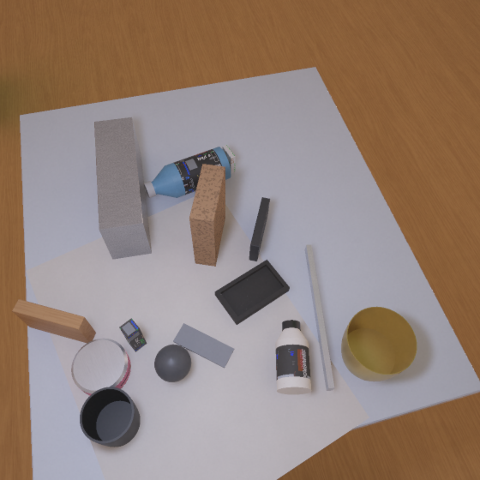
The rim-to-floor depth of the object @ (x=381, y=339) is 73 millimeters.
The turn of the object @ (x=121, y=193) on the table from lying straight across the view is 79°.
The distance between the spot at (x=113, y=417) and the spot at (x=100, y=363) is 82 millimeters.
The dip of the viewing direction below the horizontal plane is 59°.
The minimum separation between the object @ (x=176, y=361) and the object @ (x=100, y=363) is 40 millimeters.
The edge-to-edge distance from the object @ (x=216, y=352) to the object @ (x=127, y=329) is 43 millimeters.
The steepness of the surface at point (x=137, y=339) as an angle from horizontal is 90°.
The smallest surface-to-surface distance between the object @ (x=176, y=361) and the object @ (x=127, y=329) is 34 millimeters.
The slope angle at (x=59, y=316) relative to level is 0°.
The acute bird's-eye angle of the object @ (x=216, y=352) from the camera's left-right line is 27°.
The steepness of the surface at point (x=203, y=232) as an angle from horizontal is 90°.
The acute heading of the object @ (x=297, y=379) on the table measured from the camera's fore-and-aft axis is 2°.
